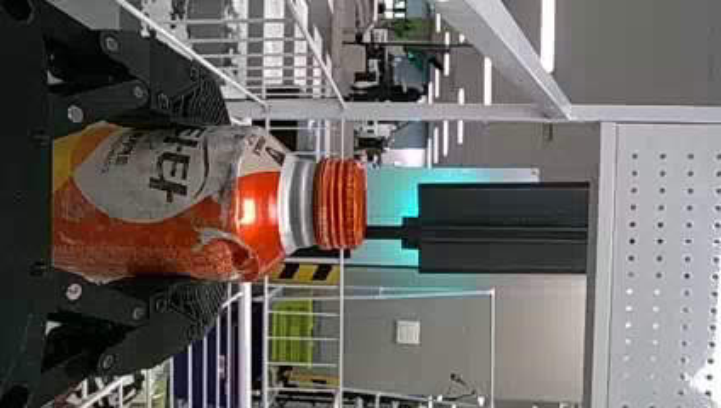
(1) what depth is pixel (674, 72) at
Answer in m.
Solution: Approximately 2.16 metres
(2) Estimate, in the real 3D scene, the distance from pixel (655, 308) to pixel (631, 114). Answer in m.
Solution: Approximately 0.19 metres
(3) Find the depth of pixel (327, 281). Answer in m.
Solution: Approximately 2.05 metres
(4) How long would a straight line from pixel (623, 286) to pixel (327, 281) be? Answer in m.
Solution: Approximately 1.79 metres
